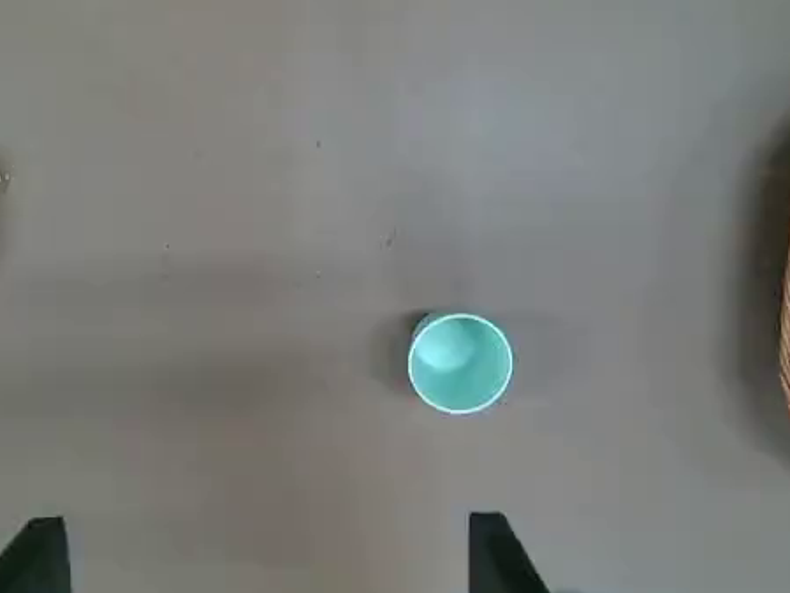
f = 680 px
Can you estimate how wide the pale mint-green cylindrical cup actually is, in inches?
3 in.
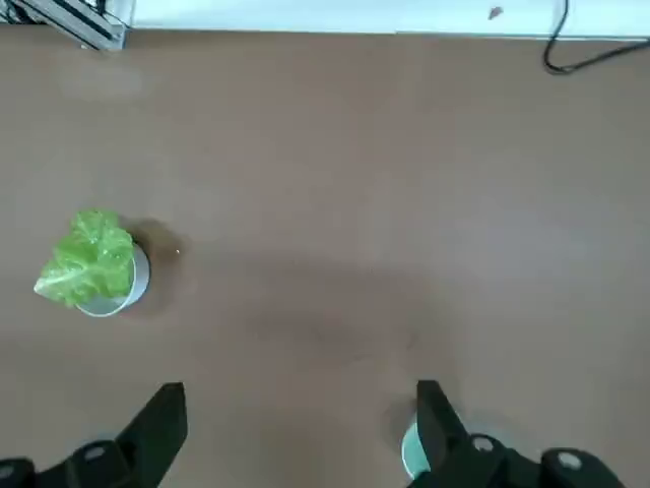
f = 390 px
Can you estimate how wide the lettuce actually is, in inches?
4 in.
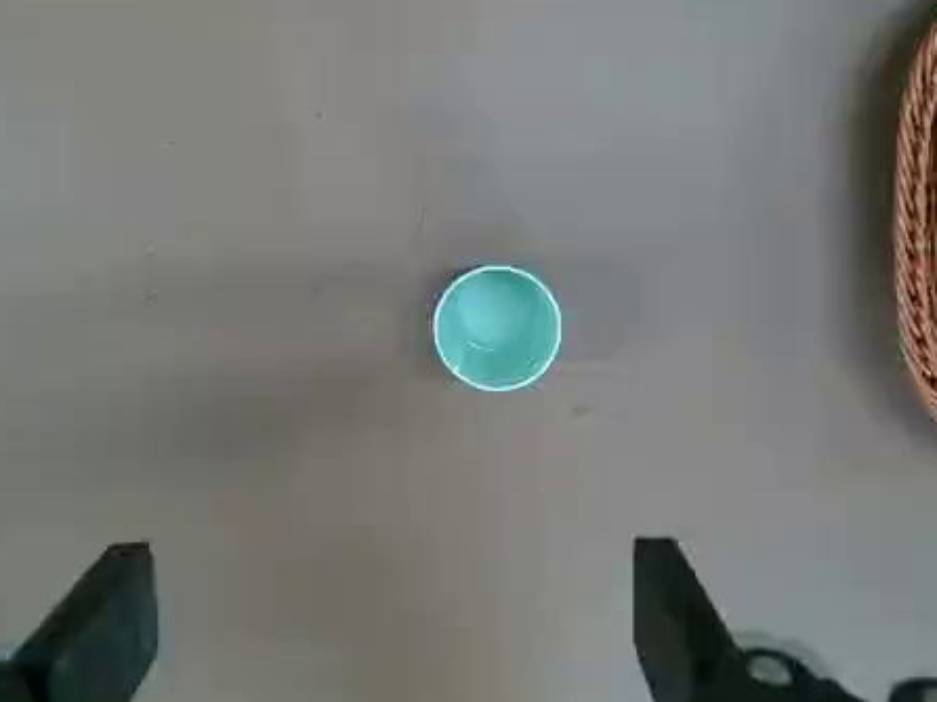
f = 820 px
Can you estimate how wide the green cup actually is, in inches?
3 in.
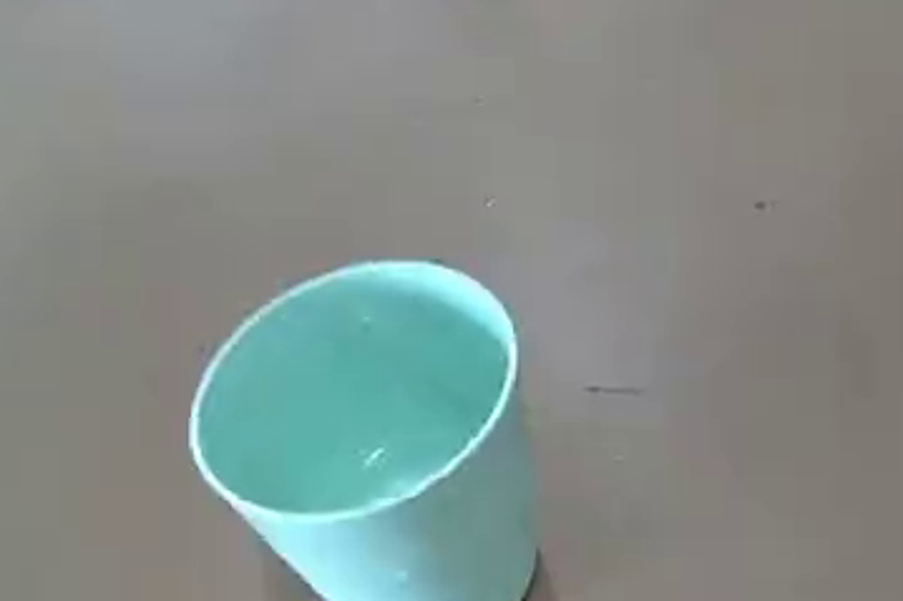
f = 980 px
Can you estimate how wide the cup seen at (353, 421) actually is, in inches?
4 in.
